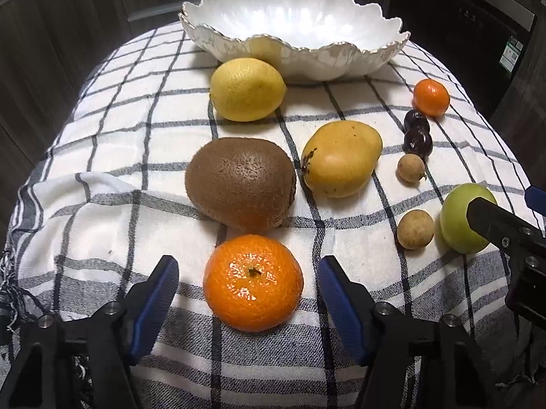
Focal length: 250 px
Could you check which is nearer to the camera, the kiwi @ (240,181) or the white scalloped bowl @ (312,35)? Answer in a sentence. The closer one is the kiwi.
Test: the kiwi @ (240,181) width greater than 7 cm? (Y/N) N
